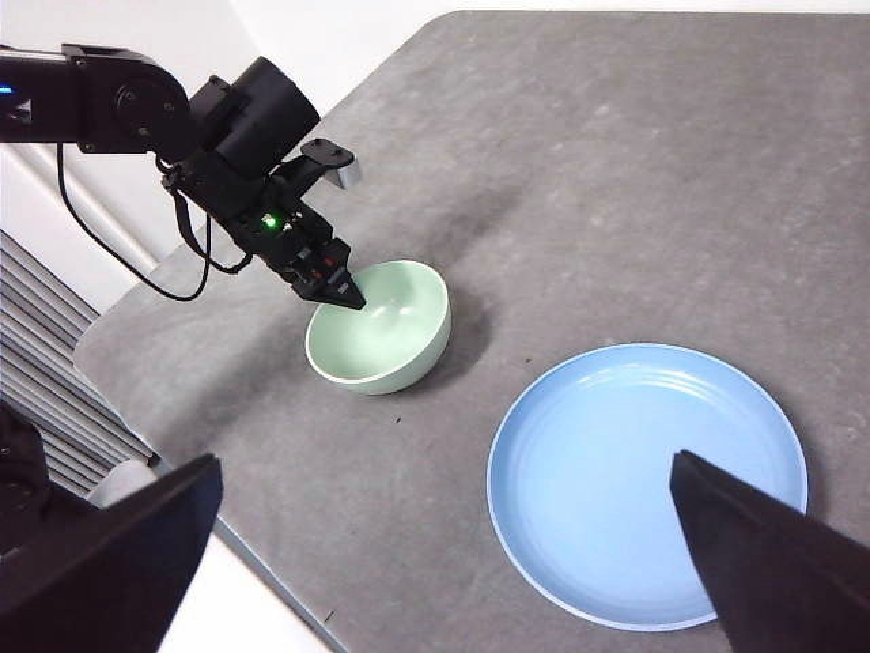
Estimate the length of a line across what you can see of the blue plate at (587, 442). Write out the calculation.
Real span ≈ 19.8 cm
Edge pixels: (543, 595), (733, 368)
Apparent span = √((733 − 543)² + (595 − 368)²) = 296 px
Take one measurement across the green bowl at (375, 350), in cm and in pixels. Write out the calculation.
Real span ≈ 13.4 cm
Edge pixels: (329, 379), (440, 277)
Apparent span = √((440 − 329)² + (379 − 277)²) = 151 px
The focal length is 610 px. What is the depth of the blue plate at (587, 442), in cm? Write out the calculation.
Distance = focal length × real span / apparent span = 610 × 19.8 / 296 = 40.8 cm
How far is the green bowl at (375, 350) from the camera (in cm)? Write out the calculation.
Distance = focal length × real span / apparent span = 610 × 13.4 / 151 = 54.1 cm
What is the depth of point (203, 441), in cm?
58.5
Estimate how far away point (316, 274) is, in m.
0.524
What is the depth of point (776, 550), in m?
0.089
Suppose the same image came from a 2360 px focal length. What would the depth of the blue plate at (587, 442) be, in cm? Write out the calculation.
Distance = focal length × real span / apparent span = 2360 × 19.8 / 296 = 157.9 cm
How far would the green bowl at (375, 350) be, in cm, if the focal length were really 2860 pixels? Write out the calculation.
Distance = focal length × real span / apparent span = 2860 × 13.4 / 151 = 253.8 cm
